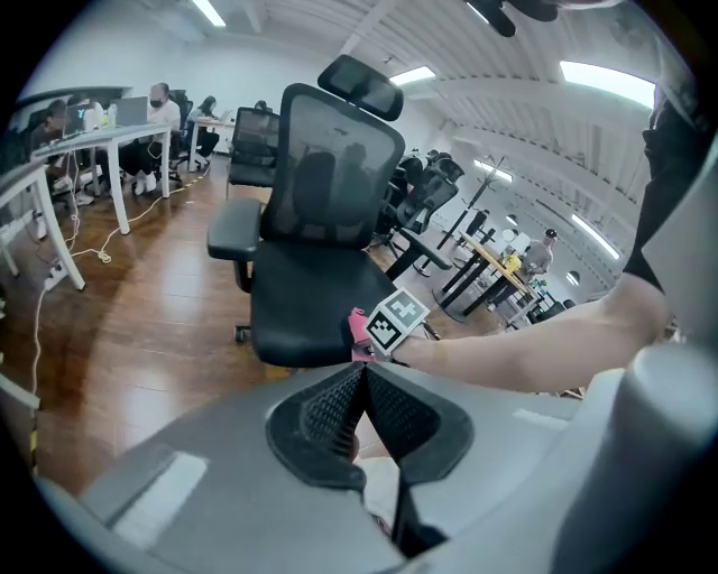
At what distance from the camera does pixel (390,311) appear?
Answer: Roughly 0.248 m.
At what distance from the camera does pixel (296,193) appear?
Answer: Roughly 0.489 m.
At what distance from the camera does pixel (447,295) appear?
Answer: Roughly 1.847 m.
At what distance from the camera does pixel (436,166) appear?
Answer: Roughly 1.185 m.
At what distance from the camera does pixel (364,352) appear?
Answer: Roughly 0.367 m.
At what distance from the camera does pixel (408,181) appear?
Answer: Roughly 1.490 m.
